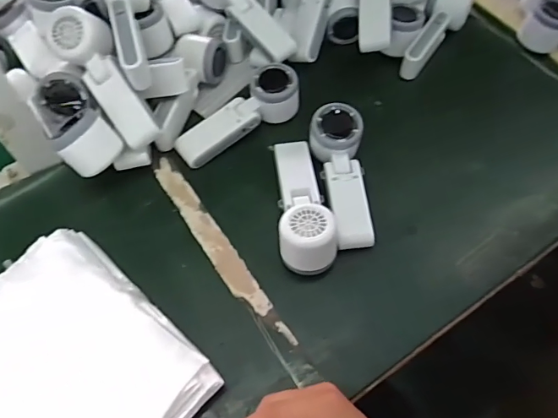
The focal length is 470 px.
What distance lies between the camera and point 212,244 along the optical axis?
51.6 centimetres

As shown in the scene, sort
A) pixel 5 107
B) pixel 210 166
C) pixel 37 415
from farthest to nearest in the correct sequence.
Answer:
pixel 210 166 > pixel 5 107 > pixel 37 415

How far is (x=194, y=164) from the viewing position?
55.8 centimetres

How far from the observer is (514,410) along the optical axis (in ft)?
3.623

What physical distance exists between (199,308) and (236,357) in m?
0.063

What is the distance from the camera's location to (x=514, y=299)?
4.360 feet

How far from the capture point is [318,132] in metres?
0.534

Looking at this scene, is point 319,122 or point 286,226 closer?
point 286,226

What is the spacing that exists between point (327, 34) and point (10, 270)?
1.571 ft

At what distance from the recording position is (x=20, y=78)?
601 millimetres

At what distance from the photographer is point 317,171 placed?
21.10 inches

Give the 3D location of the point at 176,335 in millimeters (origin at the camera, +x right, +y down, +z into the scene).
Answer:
(-94, 116, 441)

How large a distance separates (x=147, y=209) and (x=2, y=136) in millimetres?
165

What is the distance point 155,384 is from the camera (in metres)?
0.410

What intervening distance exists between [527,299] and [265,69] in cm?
107.8

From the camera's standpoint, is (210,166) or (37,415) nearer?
(37,415)

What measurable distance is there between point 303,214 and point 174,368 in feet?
0.612

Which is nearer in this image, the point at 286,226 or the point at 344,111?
the point at 286,226

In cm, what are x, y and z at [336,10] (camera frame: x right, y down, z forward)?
(7.8, -26.6, 62.5)

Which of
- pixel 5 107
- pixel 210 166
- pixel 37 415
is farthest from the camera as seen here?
pixel 210 166

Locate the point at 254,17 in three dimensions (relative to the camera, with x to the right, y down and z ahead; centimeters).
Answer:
(-3.3, -25.4, 62.1)

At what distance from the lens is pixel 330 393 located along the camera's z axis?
342mm

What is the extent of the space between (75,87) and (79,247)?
0.597 ft
